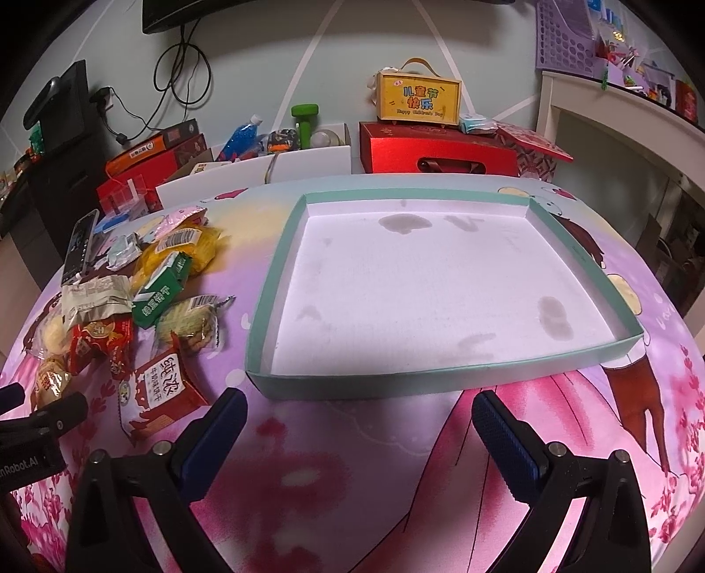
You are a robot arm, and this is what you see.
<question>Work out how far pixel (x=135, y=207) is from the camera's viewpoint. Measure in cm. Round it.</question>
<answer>46 centimetres</answer>
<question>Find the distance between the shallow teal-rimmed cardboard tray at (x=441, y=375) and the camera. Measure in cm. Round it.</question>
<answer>14 centimetres</answer>
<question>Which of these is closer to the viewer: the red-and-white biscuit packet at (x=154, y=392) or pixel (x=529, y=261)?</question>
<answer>The red-and-white biscuit packet at (x=154, y=392)</answer>
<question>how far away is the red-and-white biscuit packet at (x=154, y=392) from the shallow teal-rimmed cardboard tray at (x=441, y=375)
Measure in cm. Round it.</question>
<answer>17 centimetres</answer>
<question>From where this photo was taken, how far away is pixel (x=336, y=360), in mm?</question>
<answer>171 millimetres</answer>
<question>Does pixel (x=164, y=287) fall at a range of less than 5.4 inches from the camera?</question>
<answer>Nope</answer>
